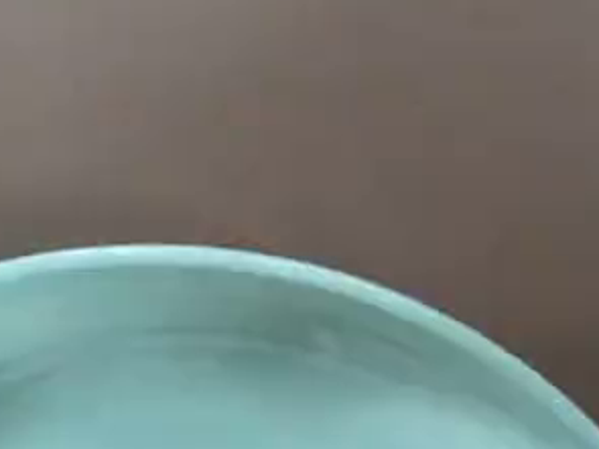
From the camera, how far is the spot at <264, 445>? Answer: 14.7 centimeters
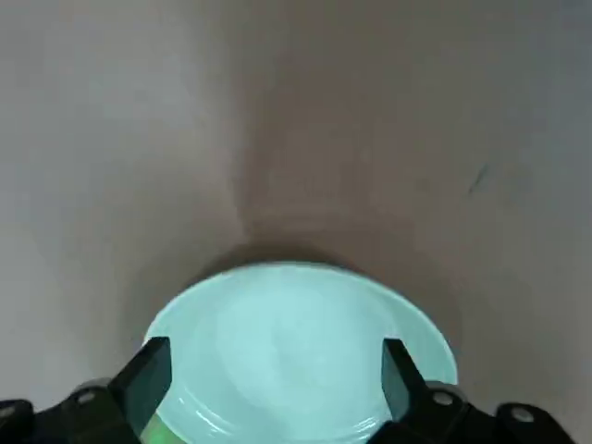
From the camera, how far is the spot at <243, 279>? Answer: 20.4 centimeters
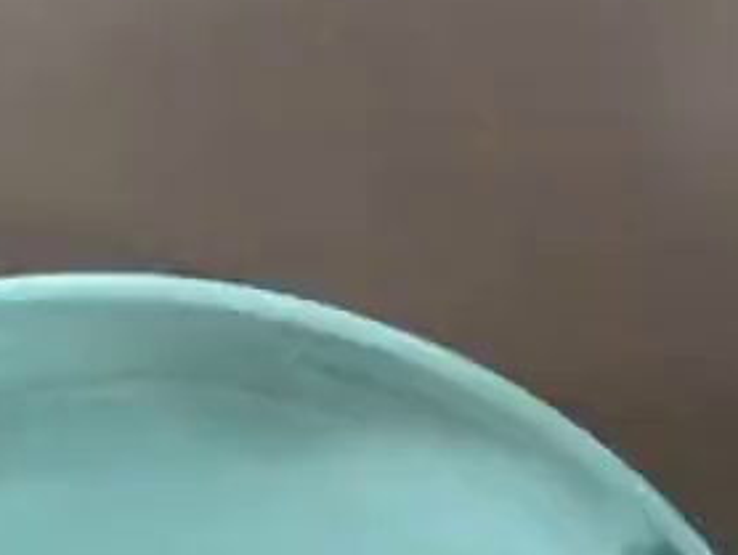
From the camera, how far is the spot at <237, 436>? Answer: 14.7 centimeters
